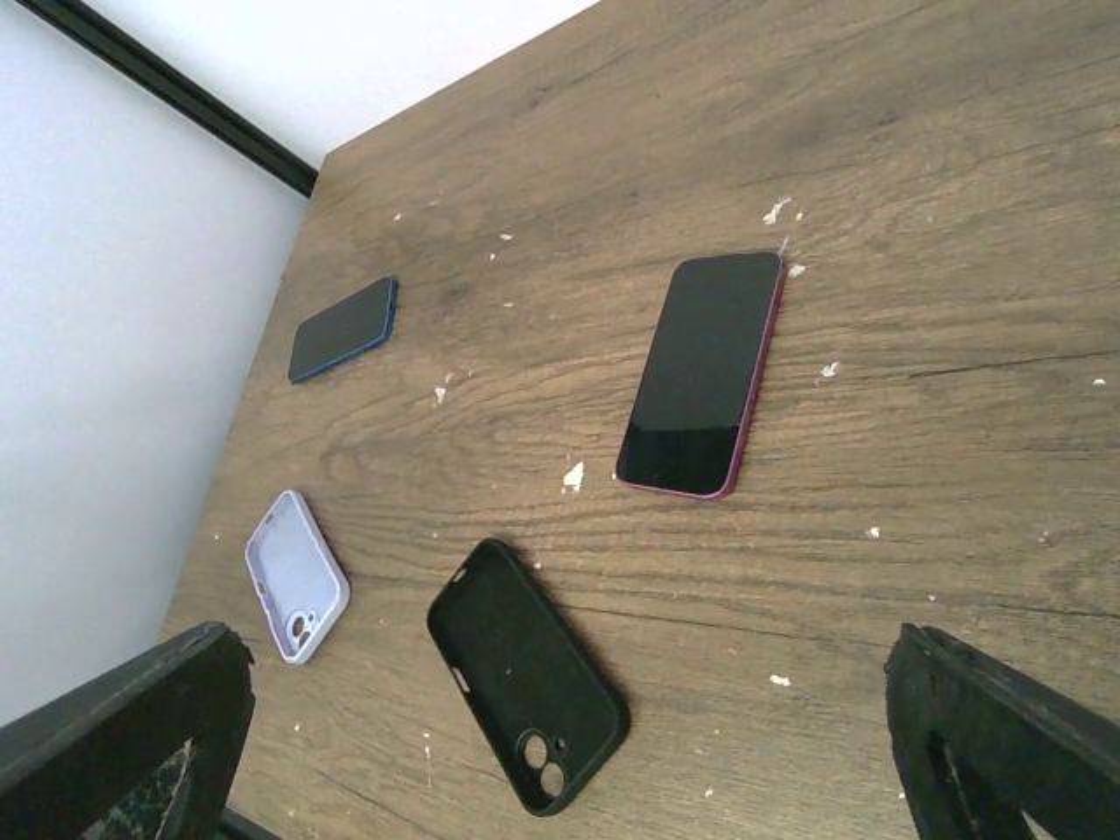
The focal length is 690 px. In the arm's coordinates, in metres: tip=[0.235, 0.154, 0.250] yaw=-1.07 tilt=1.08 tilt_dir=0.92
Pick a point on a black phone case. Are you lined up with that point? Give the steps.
Black phone case: pixel (531, 681)
Spot straight below the gripper: (944, 747)
Gap right in the picture ≈ -0.202 m
Gap up in the picture ≈ 0.041 m
Picture right, in the arm's axes = (cos(yaw), sin(yaw)) = (cos(-1.07), sin(-1.07)) = (0.480, -0.877)
Picture up, in the arm's axes = (-sin(yaw), cos(yaw)) = (0.877, 0.480)
Move = gap right × picture right + gap up × picture up = -0.202 × (0.480, -0.877) + 0.041 × (0.877, 0.480) = (-0.061, 0.197) m
New position = tip + move = (0.235, 0.154) + (-0.061, 0.197) = (0.174, 0.351) m
Distance to move = √((-0.061)² + 0.197²) = 0.206 m
Lined up (within 0.02 m)? 0.206 ≥ 0.02, so no
